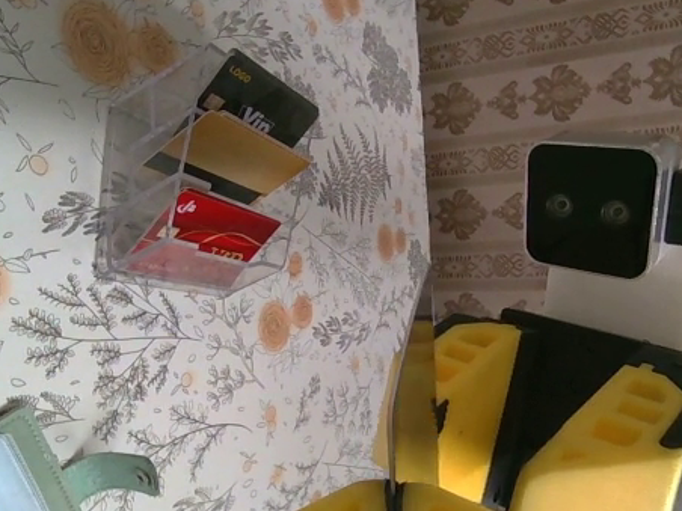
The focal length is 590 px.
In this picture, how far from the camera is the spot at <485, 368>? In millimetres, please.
161 millimetres
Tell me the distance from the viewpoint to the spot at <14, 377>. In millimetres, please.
271 millimetres
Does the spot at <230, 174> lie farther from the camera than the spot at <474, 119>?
nope
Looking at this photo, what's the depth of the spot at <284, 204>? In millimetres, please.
467 millimetres
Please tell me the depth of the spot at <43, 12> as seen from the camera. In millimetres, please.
297 millimetres
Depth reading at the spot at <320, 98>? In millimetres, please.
522 millimetres
